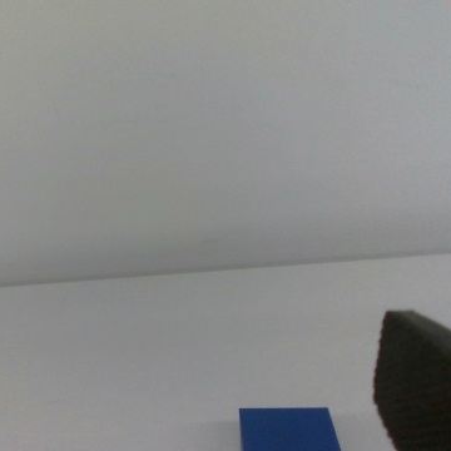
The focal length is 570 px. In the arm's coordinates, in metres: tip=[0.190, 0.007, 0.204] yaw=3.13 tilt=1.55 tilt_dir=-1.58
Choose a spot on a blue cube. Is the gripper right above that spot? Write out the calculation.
Blue cube: at (290, 429)
Spot straight below the gripper: below the picture
Error right in the picture ~ 0.071 m
Error up in the picture ~ 0.151 m
Picture right, in the arm's axes = (cos(yaw), sin(yaw)) = (cos(3.13), sin(3.13)) = (-1.000, 0.012)
Picture up, in the arm's axes = (-sin(yaw), cos(yaw)) = (-0.012, -1.000)
Move = error right * picture right + error up * picture up = 0.071 * (-1.000, 0.012) + 0.151 * (-0.012, -1.000) = (-0.073, -0.150) m
New position = tip + move = (0.190, 0.007) + (-0.073, -0.150) = (0.117, -0.143) m
Distance to move = sqrt((-0.073)**2 + (-0.150)**2) = 0.167 m
Lined up (within 0.02 m)? 0.167 >= 0.02, so no
